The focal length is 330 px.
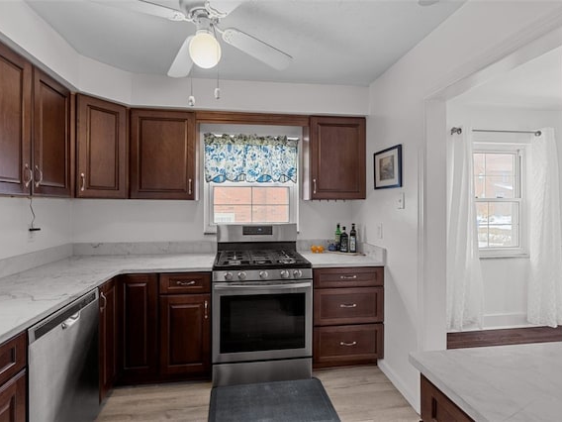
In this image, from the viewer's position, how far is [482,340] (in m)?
3.38

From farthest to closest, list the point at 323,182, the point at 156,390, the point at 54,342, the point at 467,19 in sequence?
the point at 323,182 > the point at 156,390 > the point at 467,19 > the point at 54,342

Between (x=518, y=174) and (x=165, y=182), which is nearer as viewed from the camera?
(x=165, y=182)

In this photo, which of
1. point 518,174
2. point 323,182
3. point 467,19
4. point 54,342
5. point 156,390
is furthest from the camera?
point 518,174

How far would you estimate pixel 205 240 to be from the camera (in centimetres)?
320

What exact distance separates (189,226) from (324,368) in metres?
1.74

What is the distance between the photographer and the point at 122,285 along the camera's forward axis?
2.39m

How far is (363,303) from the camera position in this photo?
2.80m

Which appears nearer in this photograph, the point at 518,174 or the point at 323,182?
the point at 323,182

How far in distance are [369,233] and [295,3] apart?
77.8 inches

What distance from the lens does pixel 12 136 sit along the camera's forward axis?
171 cm

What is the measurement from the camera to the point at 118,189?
2.70 meters

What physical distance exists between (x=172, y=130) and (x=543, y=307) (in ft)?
14.1

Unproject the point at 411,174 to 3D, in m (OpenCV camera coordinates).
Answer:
(0.91, -0.25, 2.37)

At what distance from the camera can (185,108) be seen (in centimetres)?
286

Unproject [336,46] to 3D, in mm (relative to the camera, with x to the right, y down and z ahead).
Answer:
(382, -1132, 2301)

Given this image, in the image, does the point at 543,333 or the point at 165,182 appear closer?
the point at 165,182

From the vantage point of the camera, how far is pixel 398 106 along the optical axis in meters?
2.56

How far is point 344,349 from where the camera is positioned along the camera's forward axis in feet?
9.09

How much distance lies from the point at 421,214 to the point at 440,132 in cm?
55

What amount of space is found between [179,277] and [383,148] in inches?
76.7

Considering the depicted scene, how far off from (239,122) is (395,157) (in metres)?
1.36

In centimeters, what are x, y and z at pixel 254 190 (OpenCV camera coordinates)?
(-27, -20, 336)
